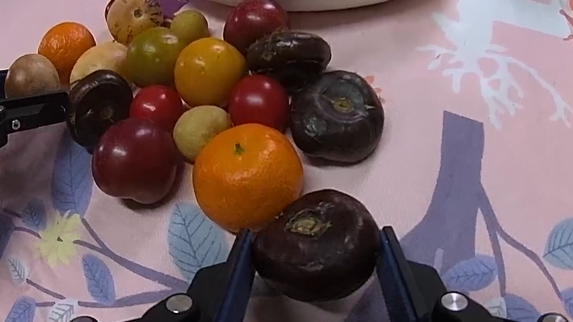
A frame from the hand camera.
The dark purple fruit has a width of 0.04 meters.
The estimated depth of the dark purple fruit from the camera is 0.10 meters.
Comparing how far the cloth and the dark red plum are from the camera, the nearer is the dark red plum.
